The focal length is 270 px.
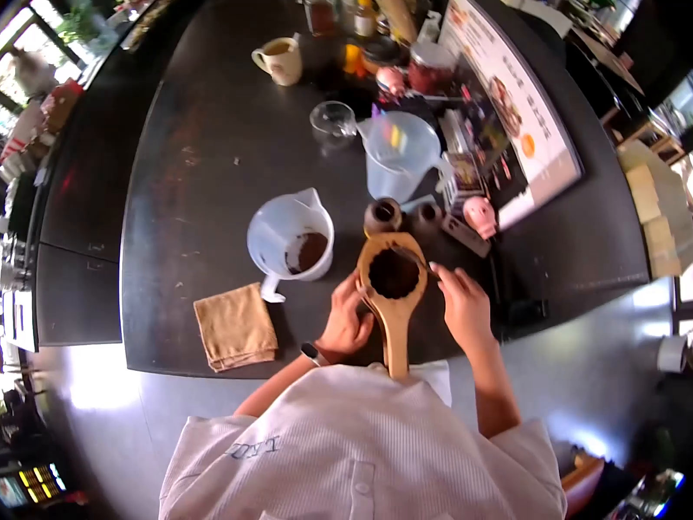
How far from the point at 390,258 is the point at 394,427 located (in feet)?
0.777

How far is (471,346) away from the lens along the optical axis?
32.9cm

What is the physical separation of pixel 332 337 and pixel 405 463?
0.827ft

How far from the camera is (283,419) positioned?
261 mm

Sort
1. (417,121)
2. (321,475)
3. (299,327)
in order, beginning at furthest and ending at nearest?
(299,327) > (417,121) > (321,475)

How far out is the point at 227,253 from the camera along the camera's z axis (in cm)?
53.5

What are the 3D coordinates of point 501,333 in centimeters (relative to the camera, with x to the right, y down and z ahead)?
(31.4, 14.5, 45.7)

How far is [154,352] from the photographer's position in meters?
0.471

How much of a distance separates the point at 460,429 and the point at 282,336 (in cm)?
34.8

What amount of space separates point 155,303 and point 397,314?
20.29 inches

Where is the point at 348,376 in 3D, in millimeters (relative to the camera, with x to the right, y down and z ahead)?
(4, 167, 359)

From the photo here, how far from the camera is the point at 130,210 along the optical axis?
53.3cm

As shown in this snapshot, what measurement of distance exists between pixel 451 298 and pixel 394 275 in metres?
0.092

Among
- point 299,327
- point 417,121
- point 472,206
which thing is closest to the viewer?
point 417,121

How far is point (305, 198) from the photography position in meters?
0.364

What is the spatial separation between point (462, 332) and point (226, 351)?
0.421 metres

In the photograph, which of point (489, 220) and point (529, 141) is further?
point (489, 220)

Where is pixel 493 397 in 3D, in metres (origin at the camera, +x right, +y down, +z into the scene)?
(0.218, 0.199, 0.311)

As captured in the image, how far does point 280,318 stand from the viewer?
0.483 meters

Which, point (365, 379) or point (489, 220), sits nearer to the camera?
point (365, 379)

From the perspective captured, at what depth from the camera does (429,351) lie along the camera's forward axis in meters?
0.580

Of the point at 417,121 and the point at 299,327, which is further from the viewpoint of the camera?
the point at 299,327

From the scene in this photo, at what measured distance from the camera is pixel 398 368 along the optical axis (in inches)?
14.32
